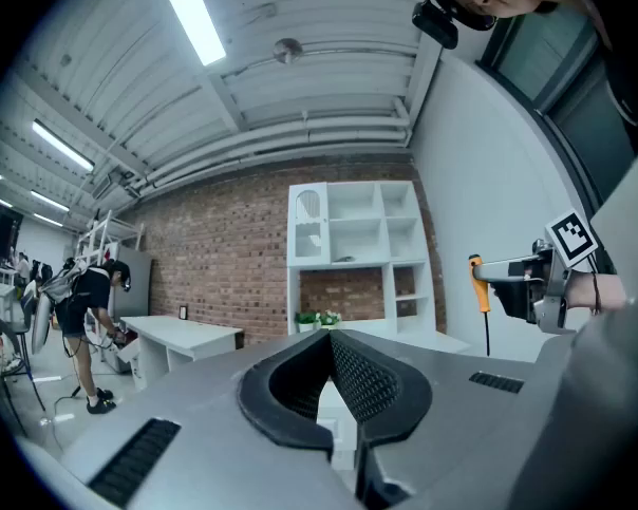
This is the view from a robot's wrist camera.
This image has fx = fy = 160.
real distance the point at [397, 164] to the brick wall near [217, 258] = 7.2 feet.
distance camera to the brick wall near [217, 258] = 5.0 feet.
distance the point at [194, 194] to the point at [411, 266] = 8.7 feet.
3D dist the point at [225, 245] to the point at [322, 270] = 3.4 feet.
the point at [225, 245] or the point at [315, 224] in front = The point at [315, 224].
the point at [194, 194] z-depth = 5.7 feet.
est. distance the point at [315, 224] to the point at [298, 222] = 0.4 feet.
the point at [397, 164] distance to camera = 5.0 feet.
